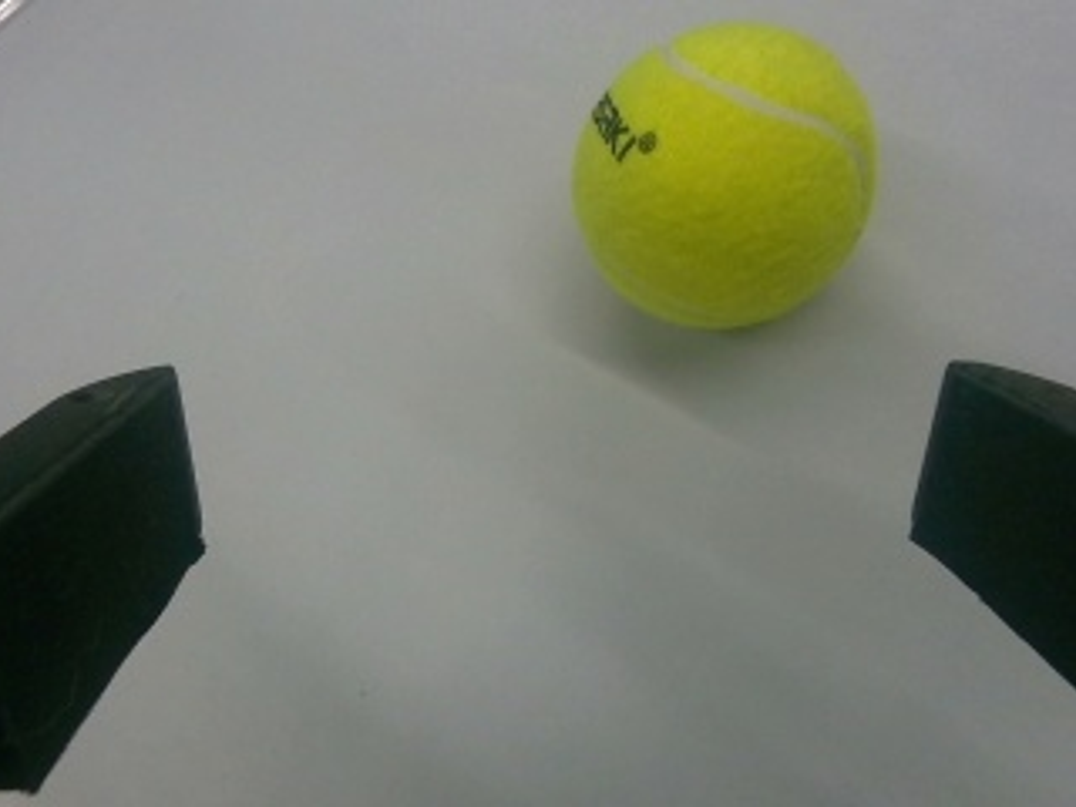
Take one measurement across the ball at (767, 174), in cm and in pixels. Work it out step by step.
Physical size ≈ 6.1 cm
Edge pixels: (573, 174), (875, 174)
Size in pixels = 875 - 573 = 302 px
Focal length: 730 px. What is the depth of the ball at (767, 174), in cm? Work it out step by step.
Distance from the camera = focal length * physical size / size in pixels = 730 * 6.1 / 302 = 14.7 cm
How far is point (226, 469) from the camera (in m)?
0.200
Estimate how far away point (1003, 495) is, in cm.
7.5
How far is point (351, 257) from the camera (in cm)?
22.4
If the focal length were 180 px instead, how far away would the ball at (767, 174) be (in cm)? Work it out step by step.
Distance from the camera = focal length * physical size / size in pixels = 180 * 6.1 / 302 = 3.6 cm
